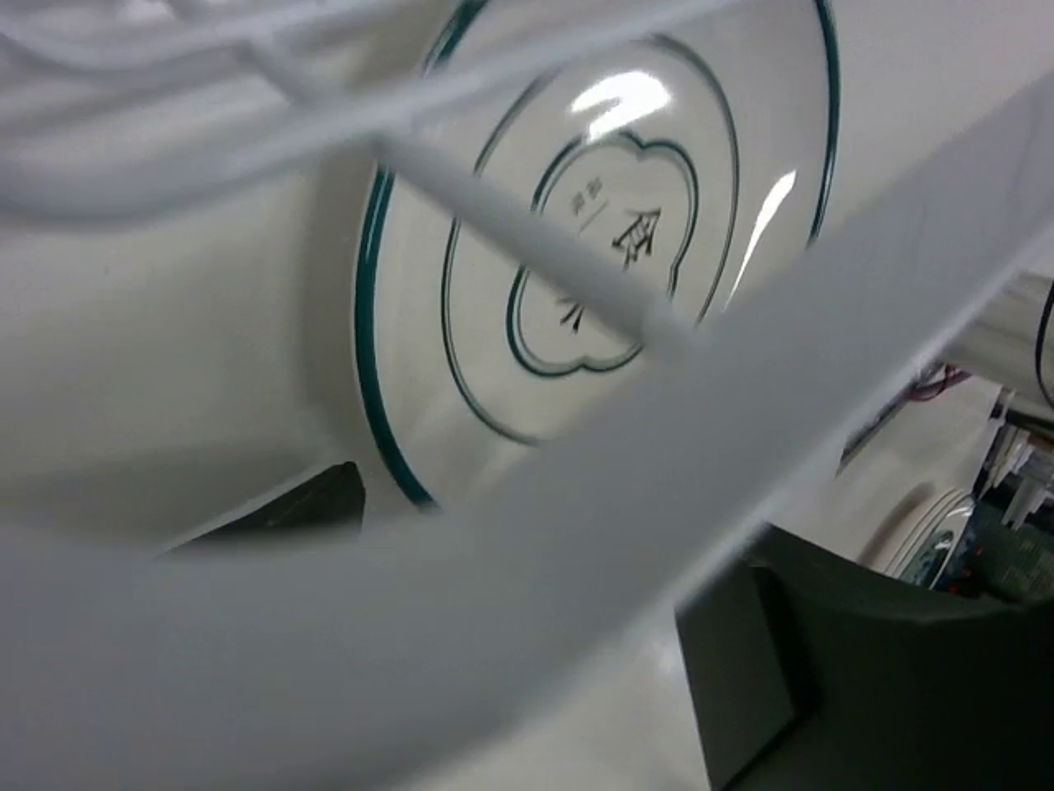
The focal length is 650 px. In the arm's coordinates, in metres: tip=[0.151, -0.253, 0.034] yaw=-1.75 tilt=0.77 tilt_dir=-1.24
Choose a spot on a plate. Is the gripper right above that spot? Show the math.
Plate: pixel (679, 149)
Going straight down, the gripper lands at: (431, 422)
Offset right in the image ≈ 0.089 m
Offset up in the image ≈ 0.059 m
Image right, in the arm's axes = (cos(yaw), sin(yaw)) = (cos(-1.75), sin(-1.75)) = (-0.178, -0.984)
Image up, in the arm's axes = (-sin(yaw), cos(yaw)) = (0.984, -0.178)
Move = offset right × image right + offset up × image up = 0.089 × (-0.178, -0.984) + 0.059 × (0.984, -0.178) = (0.042, -0.098) m
New position = tip + move = (0.151, -0.253) + (0.042, -0.098) = (0.193, -0.351) m
Length of the move = √(0.042² + (-0.098)²) = 0.107 m
Lined up (within 0.02 m)? 0.107 ≥ 0.02, so no
